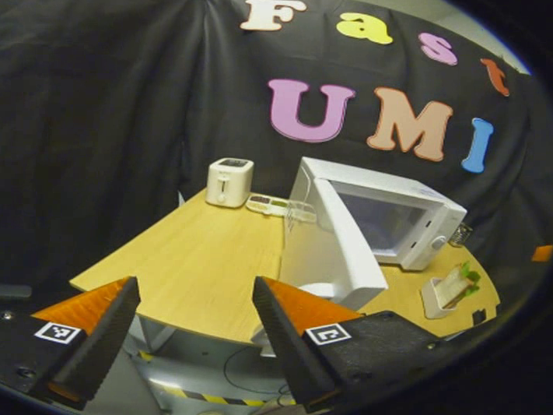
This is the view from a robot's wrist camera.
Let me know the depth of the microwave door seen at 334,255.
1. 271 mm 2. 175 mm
1.
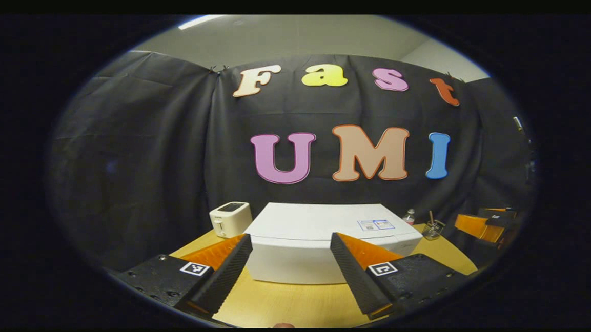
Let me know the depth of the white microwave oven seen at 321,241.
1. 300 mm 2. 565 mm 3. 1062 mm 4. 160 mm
1.
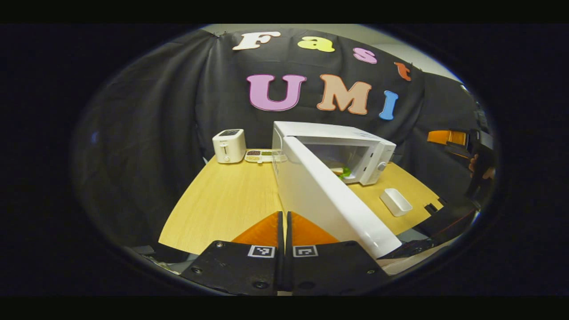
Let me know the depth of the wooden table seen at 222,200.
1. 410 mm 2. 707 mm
1.
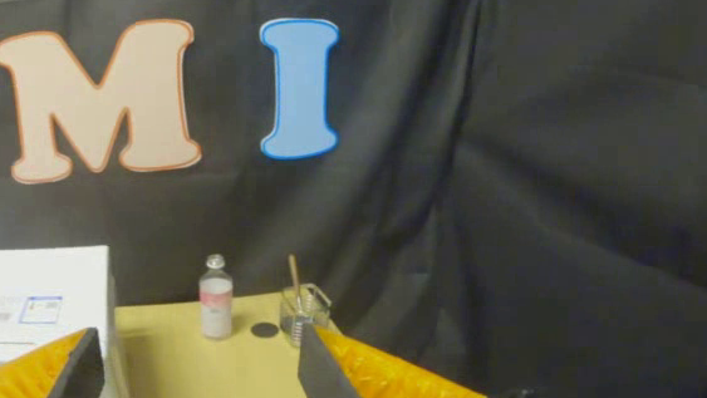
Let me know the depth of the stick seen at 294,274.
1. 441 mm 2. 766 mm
2.
